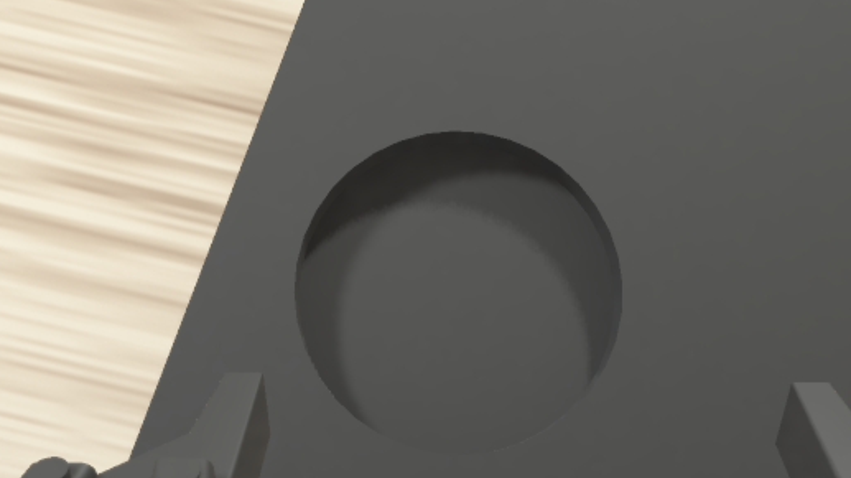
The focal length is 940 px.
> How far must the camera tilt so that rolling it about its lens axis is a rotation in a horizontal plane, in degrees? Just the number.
14
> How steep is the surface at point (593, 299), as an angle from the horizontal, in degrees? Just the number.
0
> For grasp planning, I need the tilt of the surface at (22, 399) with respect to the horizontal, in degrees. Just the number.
0
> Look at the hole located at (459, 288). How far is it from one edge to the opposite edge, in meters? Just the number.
0.055
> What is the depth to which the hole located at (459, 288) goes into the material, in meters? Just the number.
0.006
